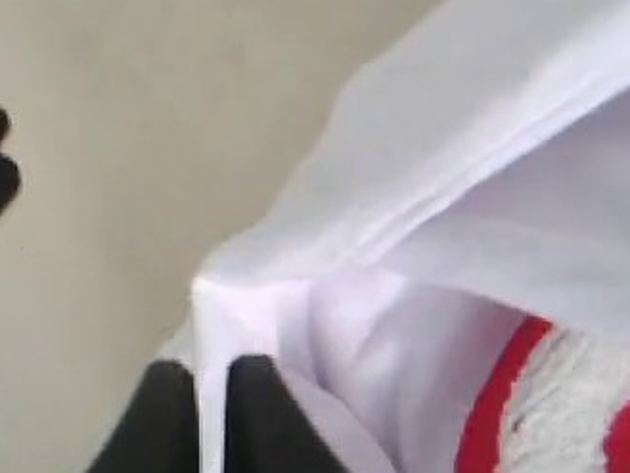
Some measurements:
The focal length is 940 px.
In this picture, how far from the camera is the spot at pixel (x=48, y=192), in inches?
13 in
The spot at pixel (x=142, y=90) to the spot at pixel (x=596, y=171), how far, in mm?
158 mm
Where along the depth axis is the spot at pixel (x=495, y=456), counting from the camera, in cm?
22 cm
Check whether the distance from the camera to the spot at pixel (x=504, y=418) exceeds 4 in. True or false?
True
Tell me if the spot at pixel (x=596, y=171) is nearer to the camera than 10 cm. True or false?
False
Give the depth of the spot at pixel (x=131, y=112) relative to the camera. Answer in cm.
32 cm
